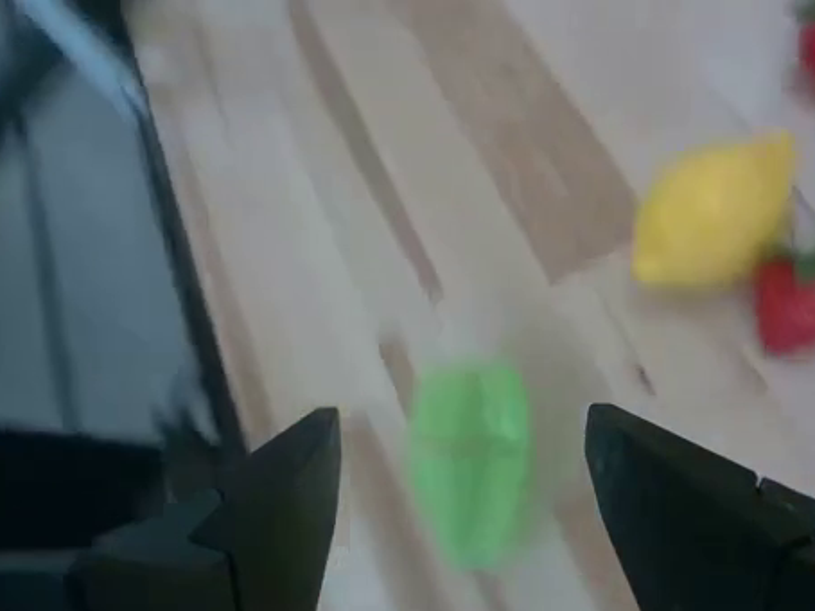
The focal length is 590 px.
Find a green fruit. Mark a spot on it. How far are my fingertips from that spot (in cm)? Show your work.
Where the fingertips would meet: pixel (466, 427), depth ≈ 10.9 cm
Green fruit: pixel (471, 457), depth ≈ 21.1 cm
Forward = object depth - fingertip depth = 21.1 - 10.9 = 10.2 cm
Right of the fingertips ≈ 1.2 cm
Down from the fingertips ≈ 2.8 cm
Straight-line distance = sqrt(forward^2 + right^2 + down^2) = sqrt(10.2^2 + 1.2^2 + 2.8^2) = 10.6 cm
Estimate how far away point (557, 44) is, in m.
0.259
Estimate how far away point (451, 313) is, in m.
0.266
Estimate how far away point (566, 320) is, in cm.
23.8
